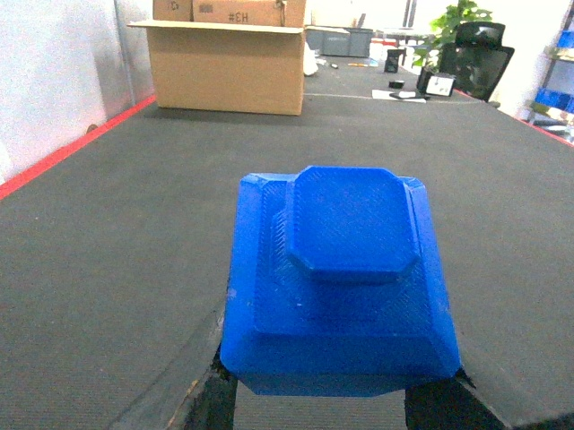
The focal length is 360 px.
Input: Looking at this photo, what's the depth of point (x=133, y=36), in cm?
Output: 116.9 cm
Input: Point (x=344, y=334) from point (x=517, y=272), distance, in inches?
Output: 20.1 in
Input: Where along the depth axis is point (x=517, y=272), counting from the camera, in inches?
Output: 19.0 in
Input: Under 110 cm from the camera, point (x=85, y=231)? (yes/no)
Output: yes
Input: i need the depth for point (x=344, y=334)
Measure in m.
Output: 0.067 m
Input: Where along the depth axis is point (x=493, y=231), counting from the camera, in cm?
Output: 57.6 cm
